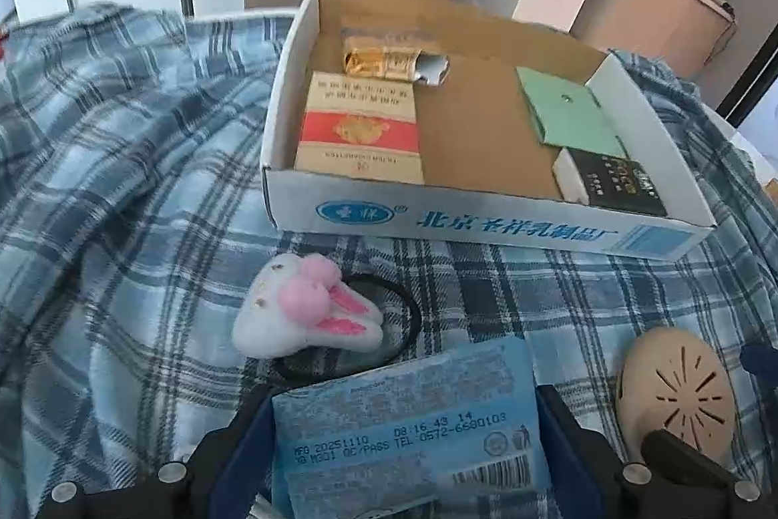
Operator: If this photo were rotated 90 degrees clockwise, would the plush bunny near x=298, y=302 end up above or below the tan slotted disc near x=673, y=384?
Robot: above
Operator: If I put my fingers on the left side of the tan slotted disc near x=673, y=384, from the camera's view, are they between the tan slotted disc near x=673, y=384 and the plush bunny near x=298, y=302?
Robot: yes
Operator: If the photo is revealed on screen with an upward wipe, which of the tan slotted disc near x=673, y=384 or the plush bunny near x=298, y=302 shows up first?
Robot: the tan slotted disc
